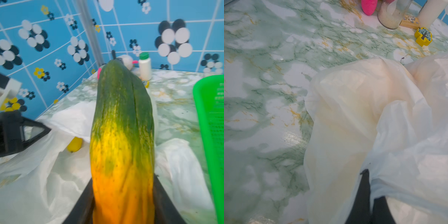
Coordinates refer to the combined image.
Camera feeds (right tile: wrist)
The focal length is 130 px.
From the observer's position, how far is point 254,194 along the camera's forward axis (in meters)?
0.181

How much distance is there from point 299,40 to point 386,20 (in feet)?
0.686

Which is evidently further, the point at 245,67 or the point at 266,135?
the point at 245,67

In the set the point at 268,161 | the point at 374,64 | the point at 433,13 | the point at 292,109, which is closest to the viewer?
the point at 374,64

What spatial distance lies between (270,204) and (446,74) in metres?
0.262

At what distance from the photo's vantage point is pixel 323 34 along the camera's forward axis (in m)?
0.262

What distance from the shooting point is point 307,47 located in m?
0.249

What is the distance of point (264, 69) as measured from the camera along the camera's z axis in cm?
22.8

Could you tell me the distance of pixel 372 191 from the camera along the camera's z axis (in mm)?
71

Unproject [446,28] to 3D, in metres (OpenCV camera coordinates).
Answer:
(0.372, -0.267, 0.336)

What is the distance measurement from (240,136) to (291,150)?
6.4 cm

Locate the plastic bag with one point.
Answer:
(434, 136)

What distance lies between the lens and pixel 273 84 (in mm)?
222

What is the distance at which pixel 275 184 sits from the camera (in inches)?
7.25

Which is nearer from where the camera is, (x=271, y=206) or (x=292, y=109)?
(x=271, y=206)

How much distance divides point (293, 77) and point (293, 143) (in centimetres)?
10.0

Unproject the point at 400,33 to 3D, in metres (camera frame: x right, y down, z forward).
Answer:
(0.170, -0.197, 0.294)

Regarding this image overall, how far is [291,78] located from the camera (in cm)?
22.8
